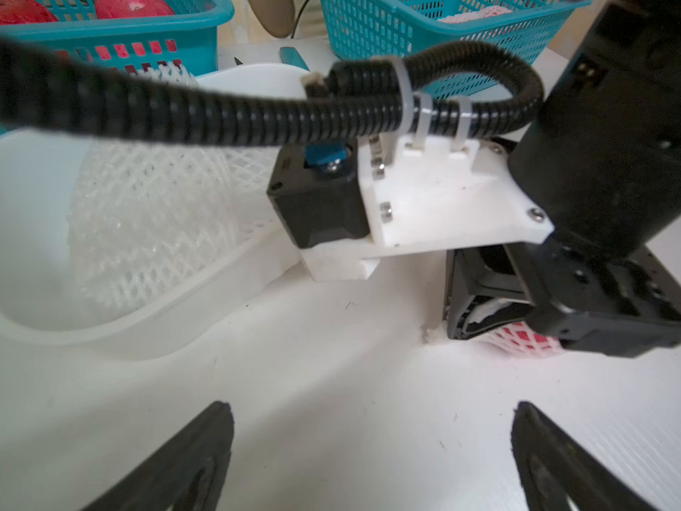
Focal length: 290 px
<question>In the direction the gripper is pointing, how far off is the basket near (372, 27) in centimetres? Digits only.</question>
<answer>34.0</answer>
<question>Which way, up or down in the wrist camera picture, should the jaws move so they point straight at the basket near (372, 27)?</question>
<answer>up</answer>
